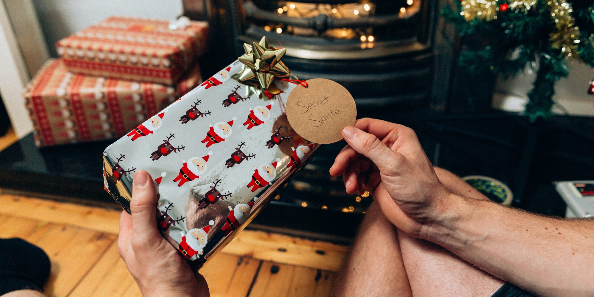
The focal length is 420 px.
Edge to edge, the wrapped gift at (214,154) spans 0.127 metres.
Edge to edge, the gold gift bow at (262,68) spans 0.059 metres.
Edge to edge, the round kraft paper gift tag at (321,110) spans 0.067 metres.
Measured in 3D, the distance from the round kraft paper gift tag at (321,110) to the gold gift bow at (262,68) is 0.069 metres.
